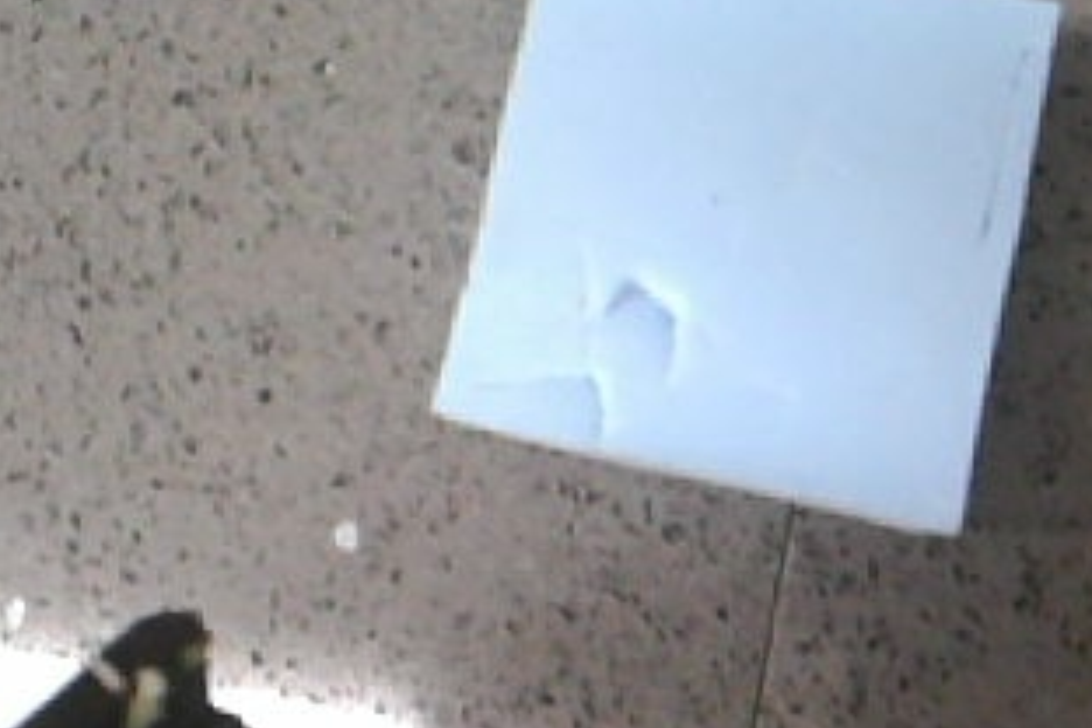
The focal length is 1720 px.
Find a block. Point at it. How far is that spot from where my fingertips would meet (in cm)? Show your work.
Where the fingertips would meet: at (751, 726), depth ≈ 11.7 cm
Block: at (743, 243), depth ≈ 19.3 cm
Forward = object depth - fingertip depth = 19.3 - 11.7 = 7.6 cm
Right of the fingertips ≈ 0.1 cm
Down from the fingertips ≈ -3.3 cm
Distance = sqrt(forward^2 + right^2 + down^2) = sqrt(7.6^2 + 0.1^2 + (-3.3)^2) = 8.3 cm
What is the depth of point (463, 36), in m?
0.26
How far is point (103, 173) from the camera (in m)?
0.25
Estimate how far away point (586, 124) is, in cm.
19.6
